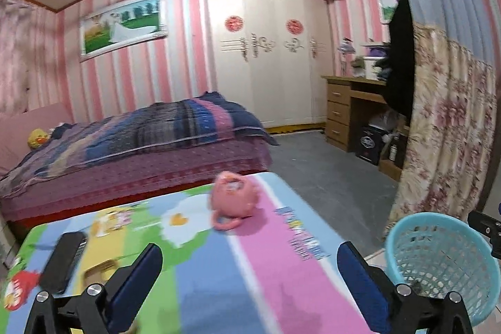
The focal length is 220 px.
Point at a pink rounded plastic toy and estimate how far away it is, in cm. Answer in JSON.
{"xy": [233, 196], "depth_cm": 35.6}
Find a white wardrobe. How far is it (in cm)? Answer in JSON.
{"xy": [265, 51], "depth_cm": 215.3}
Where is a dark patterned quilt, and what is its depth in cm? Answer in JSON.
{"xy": [137, 145], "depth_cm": 99.4}
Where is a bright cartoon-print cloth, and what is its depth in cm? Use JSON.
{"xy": [213, 294], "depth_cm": 25.1}
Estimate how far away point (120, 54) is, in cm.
214.5
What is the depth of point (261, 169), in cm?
113.1
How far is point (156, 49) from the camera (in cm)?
229.2
